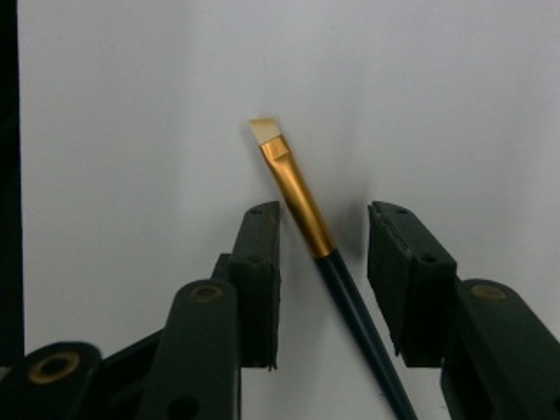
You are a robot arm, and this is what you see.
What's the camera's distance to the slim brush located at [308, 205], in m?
In this image, the depth of the slim brush located at [308, 205] is roughly 0.106 m.

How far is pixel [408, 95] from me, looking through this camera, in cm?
In this image, the depth of pixel [408, 95] is roughly 10.4 cm.

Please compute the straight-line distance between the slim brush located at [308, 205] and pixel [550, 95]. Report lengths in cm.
The real-world distance between the slim brush located at [308, 205] and pixel [550, 95] is approximately 7.5 cm.

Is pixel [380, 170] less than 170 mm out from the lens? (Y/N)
Y

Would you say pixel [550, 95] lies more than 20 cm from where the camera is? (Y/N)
N

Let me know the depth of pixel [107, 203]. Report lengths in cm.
Along the camera's viewing axis, pixel [107, 203] is 11.1 cm out.

